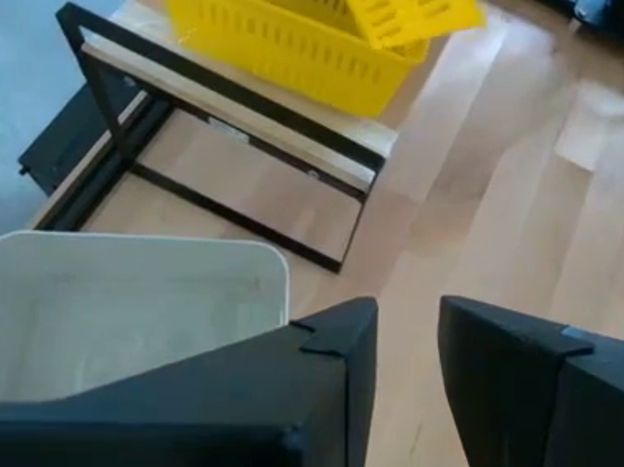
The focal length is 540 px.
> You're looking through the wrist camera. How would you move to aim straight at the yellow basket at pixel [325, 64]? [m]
0.030 metres left, then 0.041 metres up
